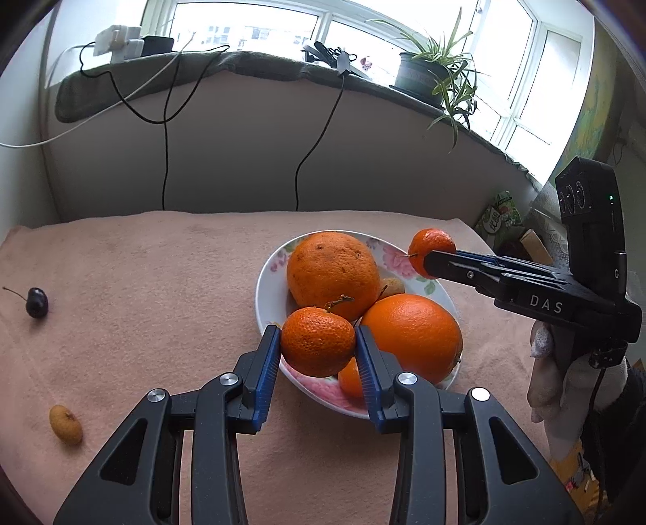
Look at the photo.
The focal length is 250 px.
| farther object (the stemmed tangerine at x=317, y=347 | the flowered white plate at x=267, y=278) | The flowered white plate |
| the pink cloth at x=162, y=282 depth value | 185 mm |
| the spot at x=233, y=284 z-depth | 207 mm |
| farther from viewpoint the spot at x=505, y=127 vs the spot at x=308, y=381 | The spot at x=505, y=127 |
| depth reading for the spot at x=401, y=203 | 557 mm |
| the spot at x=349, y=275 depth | 162 mm |
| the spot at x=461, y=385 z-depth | 182 mm |
